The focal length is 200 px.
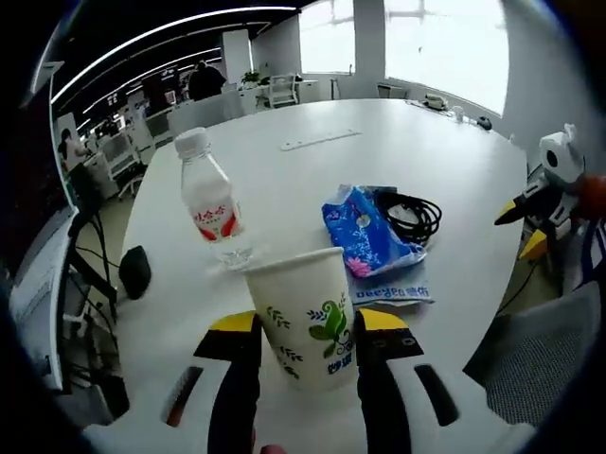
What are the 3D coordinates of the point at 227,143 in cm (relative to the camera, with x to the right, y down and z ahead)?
(-27.4, -27.7, 59.8)

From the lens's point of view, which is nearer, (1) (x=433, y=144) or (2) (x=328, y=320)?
(2) (x=328, y=320)

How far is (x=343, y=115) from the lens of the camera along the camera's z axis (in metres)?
0.771

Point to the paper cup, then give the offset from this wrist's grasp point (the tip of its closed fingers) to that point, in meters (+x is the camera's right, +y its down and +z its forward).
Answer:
[306,317], offset (0.001, -0.008, -0.038)

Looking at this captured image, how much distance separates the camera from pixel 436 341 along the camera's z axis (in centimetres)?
15.8

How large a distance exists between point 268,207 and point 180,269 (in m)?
0.177

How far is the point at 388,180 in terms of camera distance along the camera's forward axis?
0.383 metres

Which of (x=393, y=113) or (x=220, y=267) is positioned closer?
(x=220, y=267)

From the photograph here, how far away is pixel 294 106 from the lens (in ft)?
3.191

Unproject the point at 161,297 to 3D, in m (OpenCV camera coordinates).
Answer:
(-0.205, 0.101, 0.210)

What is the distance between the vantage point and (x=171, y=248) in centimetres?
27.5

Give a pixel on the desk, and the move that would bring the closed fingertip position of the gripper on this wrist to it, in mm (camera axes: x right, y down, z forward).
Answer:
[284, 181], offset (-46, -139, 267)

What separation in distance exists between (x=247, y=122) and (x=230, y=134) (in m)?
0.168

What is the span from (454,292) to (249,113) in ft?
11.421

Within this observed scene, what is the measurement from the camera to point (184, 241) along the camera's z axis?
285 mm

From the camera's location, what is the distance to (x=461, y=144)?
59.3cm

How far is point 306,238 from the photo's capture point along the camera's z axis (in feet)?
0.919

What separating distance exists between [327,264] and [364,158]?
422 millimetres

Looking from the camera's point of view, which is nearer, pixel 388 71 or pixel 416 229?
pixel 416 229
